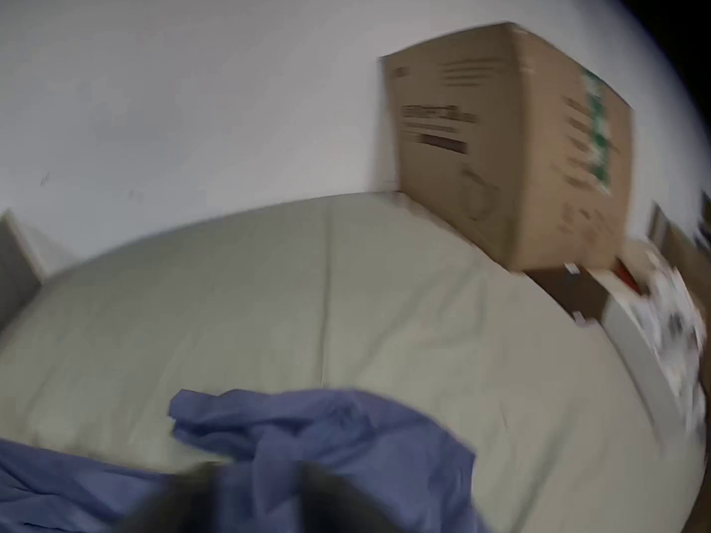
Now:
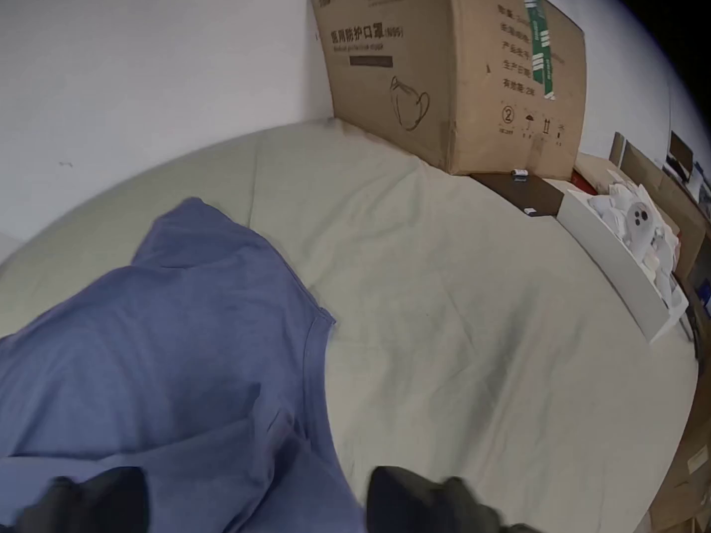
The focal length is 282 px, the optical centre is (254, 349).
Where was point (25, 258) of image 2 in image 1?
[81, 281]
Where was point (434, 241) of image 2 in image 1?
[494, 354]
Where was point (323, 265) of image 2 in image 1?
[396, 370]
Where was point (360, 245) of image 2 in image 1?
[431, 352]
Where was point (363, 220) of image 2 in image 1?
[434, 324]
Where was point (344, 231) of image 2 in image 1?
[416, 335]
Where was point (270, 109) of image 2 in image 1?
[340, 175]
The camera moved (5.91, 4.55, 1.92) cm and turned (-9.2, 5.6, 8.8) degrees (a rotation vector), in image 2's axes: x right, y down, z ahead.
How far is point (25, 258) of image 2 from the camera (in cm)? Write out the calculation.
Match in image 1: (81, 281)
Lens distortion: too large to triangulate
Depth ≈ 69.4 cm
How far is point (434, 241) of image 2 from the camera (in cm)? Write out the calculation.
Match in image 1: (494, 354)
Lens distortion: too large to triangulate
Depth ≈ 28.7 cm
